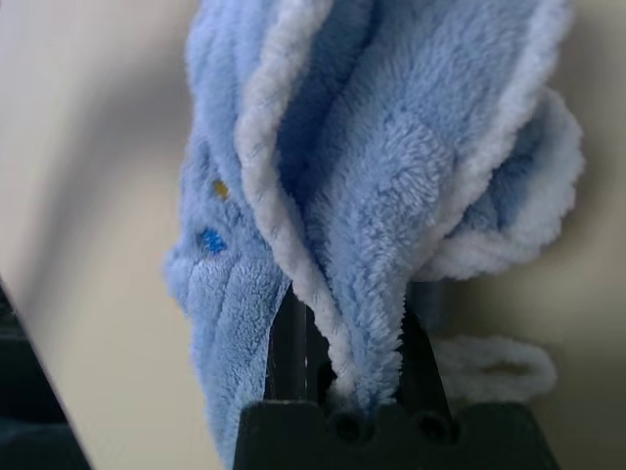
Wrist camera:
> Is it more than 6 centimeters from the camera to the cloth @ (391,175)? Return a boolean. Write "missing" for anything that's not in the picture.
true
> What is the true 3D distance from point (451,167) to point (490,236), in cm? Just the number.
2.6
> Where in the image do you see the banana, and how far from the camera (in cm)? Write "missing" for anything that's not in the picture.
missing
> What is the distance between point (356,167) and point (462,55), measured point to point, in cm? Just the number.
3.3
